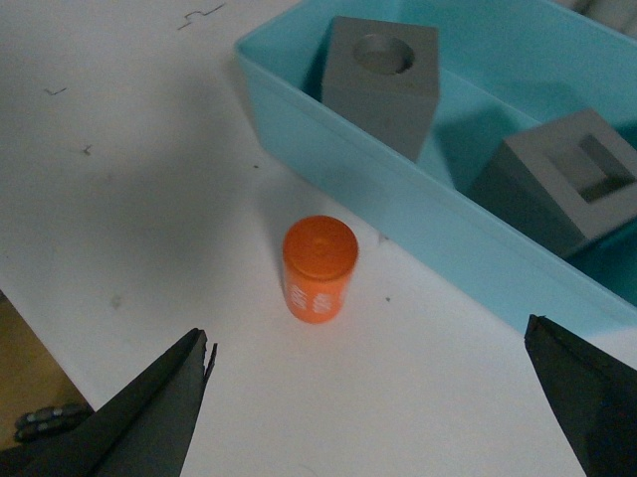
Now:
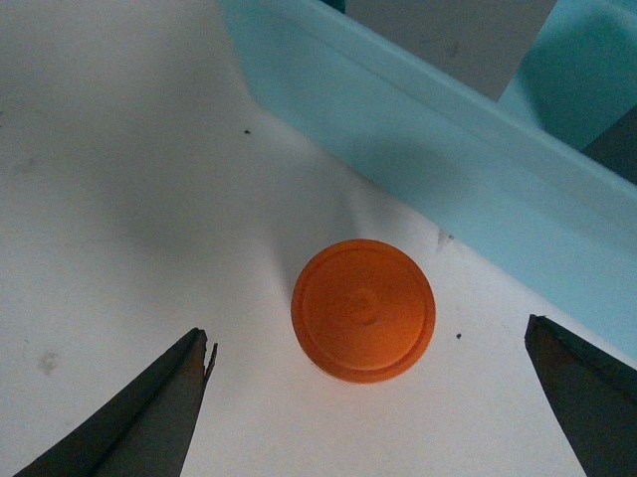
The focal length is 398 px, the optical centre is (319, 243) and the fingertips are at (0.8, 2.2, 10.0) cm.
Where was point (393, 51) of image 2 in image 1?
[347, 124]
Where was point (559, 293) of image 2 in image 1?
[452, 273]
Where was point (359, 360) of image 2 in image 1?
[316, 272]
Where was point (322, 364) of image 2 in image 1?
[296, 273]
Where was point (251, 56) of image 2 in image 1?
[263, 119]
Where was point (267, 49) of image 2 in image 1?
[273, 116]
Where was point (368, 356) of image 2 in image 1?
[321, 270]
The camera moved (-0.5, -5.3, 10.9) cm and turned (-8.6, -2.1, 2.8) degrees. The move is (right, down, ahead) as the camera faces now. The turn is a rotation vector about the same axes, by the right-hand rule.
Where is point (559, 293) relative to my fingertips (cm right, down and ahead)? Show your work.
Same point in image 1: (452, 273)
Lens distortion: small
Corrected for the turn = (452, 273) rotated by (8.6, 2.1, -2.8) degrees = (468, 206)
Disparity in x = 468 - 559 = -91 px
Pixels from centre = 468 - 319 = 149 px
Depth = (focal length × move right - pixels from centre × move ahead) / disparity = (398 × (-0.5) - 149 × 10.9) / (-91) = (-199 - 1624.1) / (-91) = -1823.1 / (-91) = 20.0 cm
Right of the camera ≈ 12.2 cm
Down from the camera ≈ 2.6 cm
Offset = (right, down, depth) - fingertips = (12.2, 2.6, 20.0) - (0.8, 2.2, 10.0) = (11.4, 0.4, 10.0) cm
If I closed now, would that point be between the fingertips? no
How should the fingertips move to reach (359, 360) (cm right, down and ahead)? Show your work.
Same point in image 1: (316, 272)
Lens distortion: small
Corrected for the turn = (316, 272) rotated by (8.6, 2.1, -2.8) degrees = (331, 212)
Disparity in y = 212 - 360 = -148 px
Pixels from centre = 212 - 243 = -31 px
Depth = (focal length × move down - pixels from centre × move ahead) / disparity = (398 × (-5.3) - (-31) × 10.9) / (-148) = (-2109.4 - (-337.9)) / (-148) = -1771.5 / (-148) = 12.0 cm
Right of the camera = (x - centre x) × depth / focal length = (359 - 319) × 12.0 / 398 = 1.2 cm
Down from the camera = (y - centre y) × depth / focal length = (360 - 243) × 12.0 / 398 = 3.5 cm
Offset = (right, down, depth) - fingertips = (1.2, 3.5, 12.0) - (0.8, 2.2, 10.0) = (0.4, 1.3, 2.0) cm
If I closed now, would that point be between the fingertips? no
